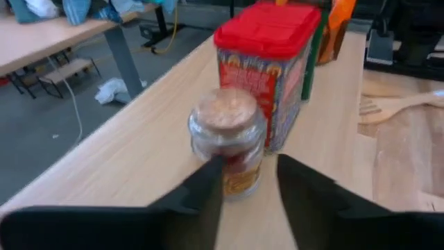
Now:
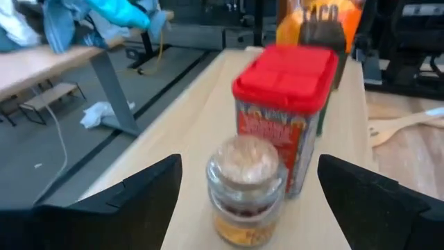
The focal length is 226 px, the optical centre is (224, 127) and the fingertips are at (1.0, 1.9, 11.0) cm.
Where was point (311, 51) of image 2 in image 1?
[294, 8]
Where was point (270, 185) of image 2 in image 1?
[246, 132]
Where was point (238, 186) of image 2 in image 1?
[215, 131]
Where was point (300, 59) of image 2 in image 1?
[281, 14]
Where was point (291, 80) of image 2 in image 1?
[268, 30]
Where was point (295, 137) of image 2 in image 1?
[272, 86]
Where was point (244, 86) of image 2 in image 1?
[224, 36]
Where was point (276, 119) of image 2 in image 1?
[253, 67]
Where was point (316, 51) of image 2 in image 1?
[299, 8]
